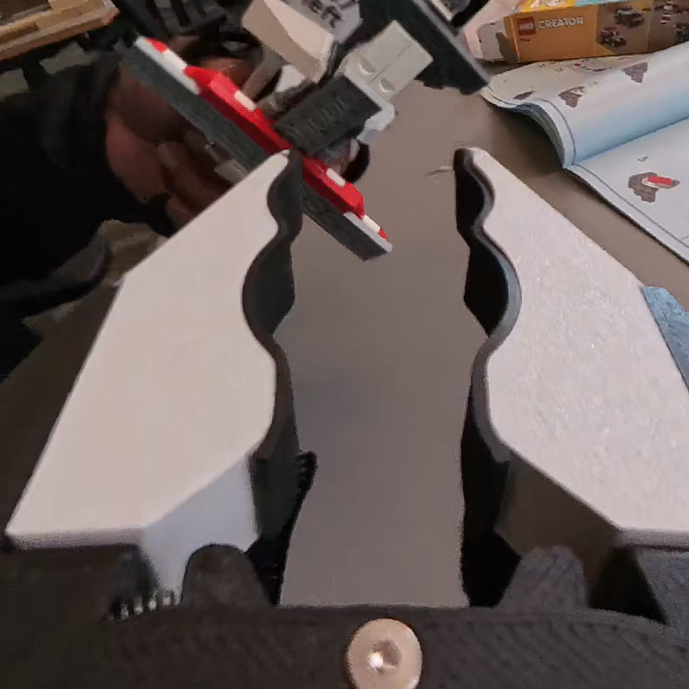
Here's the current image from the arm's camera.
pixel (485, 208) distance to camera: 4 inches
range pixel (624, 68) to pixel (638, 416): 15 inches
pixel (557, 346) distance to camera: 3 inches
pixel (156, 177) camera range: 12 inches
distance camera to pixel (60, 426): 3 inches
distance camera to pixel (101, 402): 3 inches
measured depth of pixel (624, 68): 15 inches
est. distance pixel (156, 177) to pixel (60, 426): 10 inches
